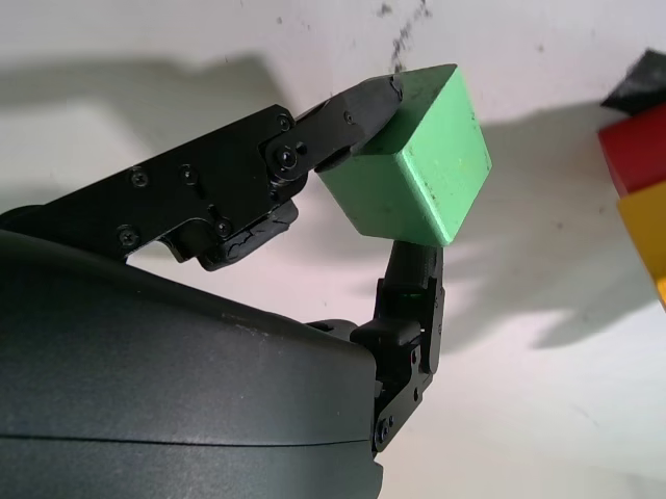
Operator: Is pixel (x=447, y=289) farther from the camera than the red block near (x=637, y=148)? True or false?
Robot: true
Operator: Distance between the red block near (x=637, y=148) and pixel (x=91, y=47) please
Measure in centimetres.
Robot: 27.2
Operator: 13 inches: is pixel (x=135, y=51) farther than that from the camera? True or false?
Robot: false
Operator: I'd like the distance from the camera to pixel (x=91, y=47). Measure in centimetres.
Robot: 20.5
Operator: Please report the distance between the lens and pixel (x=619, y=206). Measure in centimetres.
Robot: 18.4
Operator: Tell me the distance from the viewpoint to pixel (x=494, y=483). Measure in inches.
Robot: 36.3
